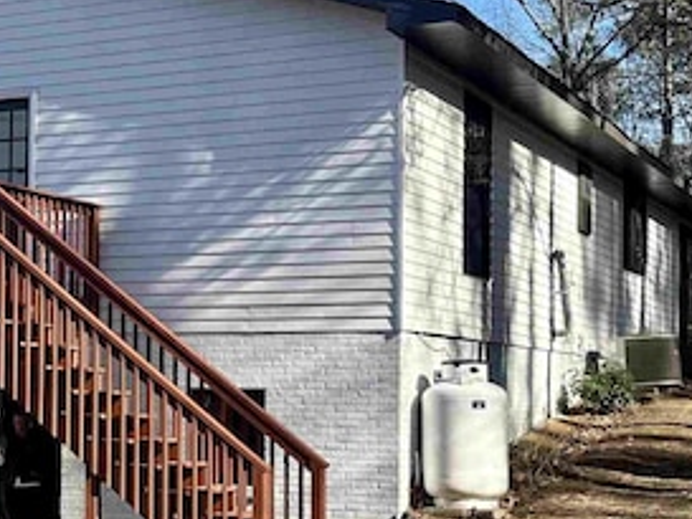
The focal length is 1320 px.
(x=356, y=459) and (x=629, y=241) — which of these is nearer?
(x=356, y=459)

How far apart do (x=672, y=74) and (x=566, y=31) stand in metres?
7.82

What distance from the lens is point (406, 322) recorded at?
11831 mm

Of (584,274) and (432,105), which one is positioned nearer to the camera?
(432,105)

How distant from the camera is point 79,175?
12.8m

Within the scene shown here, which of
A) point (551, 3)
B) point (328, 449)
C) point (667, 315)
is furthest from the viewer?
point (551, 3)

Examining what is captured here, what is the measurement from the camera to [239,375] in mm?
12125

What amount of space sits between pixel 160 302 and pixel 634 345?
1055 centimetres

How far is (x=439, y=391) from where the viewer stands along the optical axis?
39.5 feet

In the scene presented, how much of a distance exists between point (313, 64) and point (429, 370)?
3011 millimetres

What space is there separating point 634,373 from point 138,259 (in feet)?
34.7

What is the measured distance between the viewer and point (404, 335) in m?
11.7

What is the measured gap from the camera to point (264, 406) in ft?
39.3

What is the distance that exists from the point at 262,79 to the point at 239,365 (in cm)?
263

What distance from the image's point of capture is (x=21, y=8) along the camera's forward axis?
13.3 metres

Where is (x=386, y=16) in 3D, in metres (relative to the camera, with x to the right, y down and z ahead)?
(0.33, -2.09, 11.75)

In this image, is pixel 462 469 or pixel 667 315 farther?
pixel 667 315

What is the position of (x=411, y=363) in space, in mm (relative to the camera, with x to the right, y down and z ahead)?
(578, 932, 11956)

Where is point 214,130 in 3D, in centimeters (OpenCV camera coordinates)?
(-123, -120, 1235)

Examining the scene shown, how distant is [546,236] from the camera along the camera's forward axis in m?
16.8

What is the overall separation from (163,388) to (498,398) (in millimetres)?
3689

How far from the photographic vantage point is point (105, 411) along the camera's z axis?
392 inches

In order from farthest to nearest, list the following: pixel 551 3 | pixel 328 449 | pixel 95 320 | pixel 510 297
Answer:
pixel 551 3, pixel 510 297, pixel 328 449, pixel 95 320
